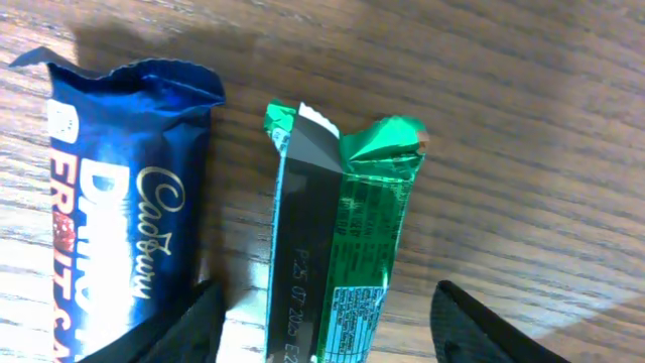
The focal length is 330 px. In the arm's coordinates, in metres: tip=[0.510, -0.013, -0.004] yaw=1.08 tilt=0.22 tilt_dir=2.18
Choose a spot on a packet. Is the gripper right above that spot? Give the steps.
Packet: at (346, 172)
Going straight down, the gripper lands at: (321, 297)
Gap right in the image ≈ 0.004 m
Gap up in the image ≈ 0.041 m
Image right, in the arm's axes = (cos(yaw), sin(yaw)) = (cos(1.08), sin(1.08)) = (0.471, 0.882)
Image up, in the arm's axes = (-sin(yaw), cos(yaw)) = (-0.882, 0.471)
Move = gap right × image right + gap up × image up = 0.004 × (0.471, 0.882) + 0.041 × (-0.882, 0.471) = (-0.034, 0.023) m
New position = tip + move = (0.510, -0.013) + (-0.034, 0.023) = (0.476, 0.010) m
Distance to move = √((-0.034)² + 0.023²) = 0.041 m
Lined up (within 0.02 m)? 0.041 ≥ 0.02, so no
